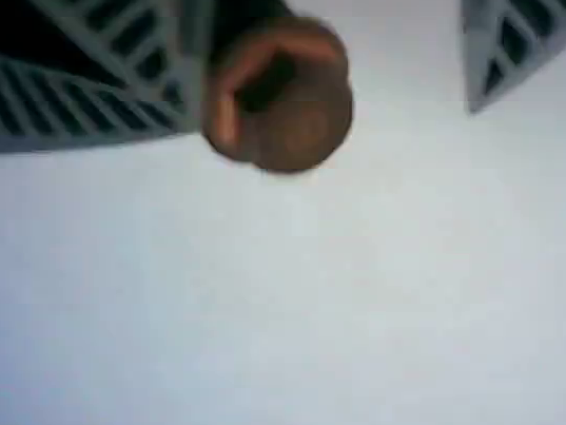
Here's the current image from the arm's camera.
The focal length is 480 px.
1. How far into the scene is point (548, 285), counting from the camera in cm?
approx. 26.1 centimetres
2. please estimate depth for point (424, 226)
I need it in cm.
approx. 25.4 centimetres
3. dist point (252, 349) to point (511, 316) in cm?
approx. 13.6 centimetres
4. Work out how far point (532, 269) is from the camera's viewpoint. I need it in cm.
approx. 26.2 centimetres
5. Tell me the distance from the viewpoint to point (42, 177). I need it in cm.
approx. 20.8 centimetres
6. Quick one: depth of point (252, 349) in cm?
approx. 20.4 centimetres
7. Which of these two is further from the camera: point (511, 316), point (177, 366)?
point (511, 316)
